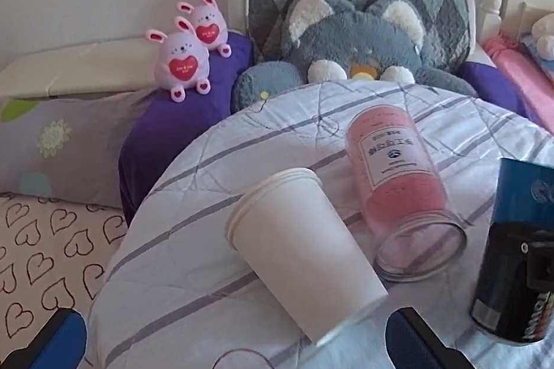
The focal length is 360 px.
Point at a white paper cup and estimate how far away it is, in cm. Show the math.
Location: (285, 226)
Endpoints: (257, 185), (348, 323)
Apparent size = √((348 − 257)² + (323 − 185)²) = 165 px
Actual size ≈ 9.3 cm
Distance from the camera = focal length × actual size ÷ apparent size = 360 × 9.3 ÷ 165 = 20.3 cm
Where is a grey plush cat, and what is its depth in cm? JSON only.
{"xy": [328, 40], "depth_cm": 81.4}
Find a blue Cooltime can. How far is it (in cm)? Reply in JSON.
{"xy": [537, 198], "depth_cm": 15.3}
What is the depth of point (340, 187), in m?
0.30
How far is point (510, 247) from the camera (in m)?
0.16
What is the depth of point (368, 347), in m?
0.20
